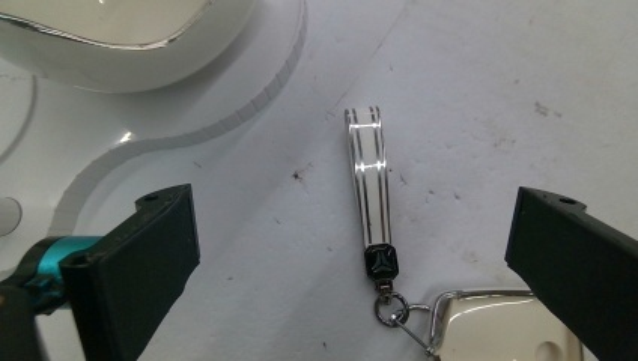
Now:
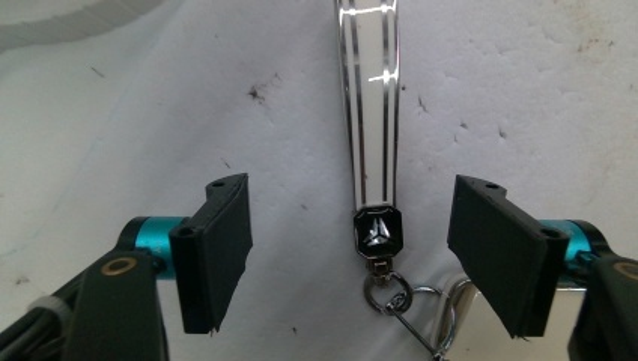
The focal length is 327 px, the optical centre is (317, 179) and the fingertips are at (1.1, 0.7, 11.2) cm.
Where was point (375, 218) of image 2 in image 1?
[378, 252]
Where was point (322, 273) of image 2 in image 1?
[344, 297]
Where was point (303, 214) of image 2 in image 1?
[329, 254]
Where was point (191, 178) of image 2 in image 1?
[253, 231]
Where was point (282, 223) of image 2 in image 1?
[314, 261]
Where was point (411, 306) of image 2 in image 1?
[409, 318]
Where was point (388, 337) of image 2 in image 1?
[396, 346]
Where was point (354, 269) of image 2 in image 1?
[367, 293]
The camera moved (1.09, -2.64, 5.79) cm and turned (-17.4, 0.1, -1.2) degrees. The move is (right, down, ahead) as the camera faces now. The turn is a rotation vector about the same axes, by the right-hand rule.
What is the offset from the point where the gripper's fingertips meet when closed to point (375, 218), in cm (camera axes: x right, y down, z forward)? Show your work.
Match in image 1: (378, 252)
Lens distortion: small
Corrected for the turn = (378, 252) rotated by (17.4, -0.1, 1.2) degrees = (376, 153)
Parallax in y = 153 − 218 = -65 px
Pixels from centre = 153 − 179 = -26 px
Depth = (focal length × move down − pixels from centre × move ahead) ÷ parallax = (327 × (-2.64) − (-26) × 5.79) ÷ (-65) = (-863.28 − (-150.54)) ÷ (-65) = -712.74 ÷ (-65) = 11.0 cm
Right of the camera = (x − centre x) × depth ÷ focal length = (375 − 317) × 11.0 ÷ 327 = 2.0 cm
Down from the camera = (y − centre y) × depth ÷ focal length = (218 − 179) × 11.0 ÷ 327 = 1.3 cm
Offset = (right, down, depth) − fingertips = (2.0, 1.3, 11.0) − (1.1, 0.7, 11.2) = (0.9, 0.6, -0.2) cm
If I closed now, would that point be between the fingertips? yes
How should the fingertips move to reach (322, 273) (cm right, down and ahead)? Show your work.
Match in image 1: (344, 297)
Lens distortion: small
Corrected for the turn = (344, 297) rotated by (17.4, -0.1, 1.2) degrees = (341, 193)
Parallax in y = 193 − 273 = -80 px
Pixels from centre = 193 − 179 = 14 px
Depth = (focal length × move down − pixels from centre × move ahead) ÷ parallax = (327 × (-2.64) − 14 × 5.79) ÷ (-80) = (-863.28 − 81.06) ÷ (-80) = -944.34 ÷ (-80) = 11.8 cm
Right of the camera = (x − centre x) × depth ÷ focal length = (322 − 317) × 11.8 ÷ 327 = 0.2 cm
Down from the camera = (y − centre y) × depth ÷ focal length = (273 − 179) × 11.8 ÷ 327 = 3.4 cm
Offset = (right, down, depth) − fingertips = (0.2, 3.4, 11.8) − (1.1, 0.7, 11.2) = (-0.9, 2.7, 0.6) cm
If I closed now, would that point be between the fingertips? no
